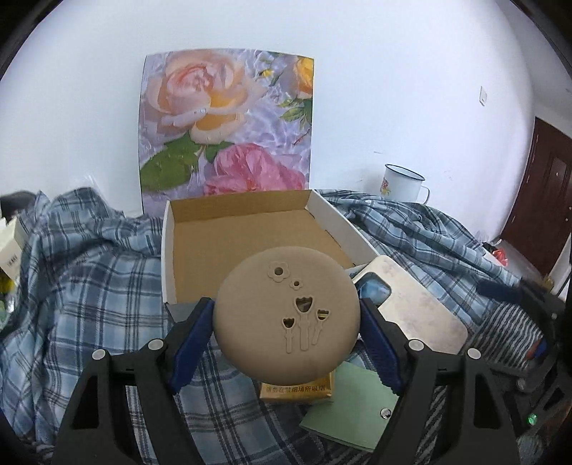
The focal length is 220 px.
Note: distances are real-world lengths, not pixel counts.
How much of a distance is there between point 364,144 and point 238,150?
323 mm

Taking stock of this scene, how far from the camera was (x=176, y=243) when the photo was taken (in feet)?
0.881

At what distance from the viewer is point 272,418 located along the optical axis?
12.5 cm

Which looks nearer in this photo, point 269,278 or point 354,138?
point 269,278

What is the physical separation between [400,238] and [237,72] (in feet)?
1.252

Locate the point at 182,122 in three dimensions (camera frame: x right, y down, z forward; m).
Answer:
(-0.159, -0.183, 0.276)

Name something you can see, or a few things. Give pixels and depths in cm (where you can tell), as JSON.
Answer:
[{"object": "yellow packet", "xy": [297, 390], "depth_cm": 12.5}, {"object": "open cardboard box", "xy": [172, 250]}, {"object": "plaid cloth", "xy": [89, 304]}]

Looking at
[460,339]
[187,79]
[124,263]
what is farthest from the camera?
[187,79]

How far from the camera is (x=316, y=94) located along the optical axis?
0.367m

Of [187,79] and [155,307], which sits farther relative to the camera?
[187,79]

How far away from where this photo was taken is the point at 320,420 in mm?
117

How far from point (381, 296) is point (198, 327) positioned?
0.187m

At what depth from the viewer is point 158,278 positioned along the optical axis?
0.227 m

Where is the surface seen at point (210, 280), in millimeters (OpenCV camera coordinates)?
(-84, 44, 231)

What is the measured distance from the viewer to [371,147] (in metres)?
0.491

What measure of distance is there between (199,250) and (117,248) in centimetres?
12.1

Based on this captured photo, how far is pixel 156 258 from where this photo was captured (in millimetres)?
249

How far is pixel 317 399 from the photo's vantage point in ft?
0.399
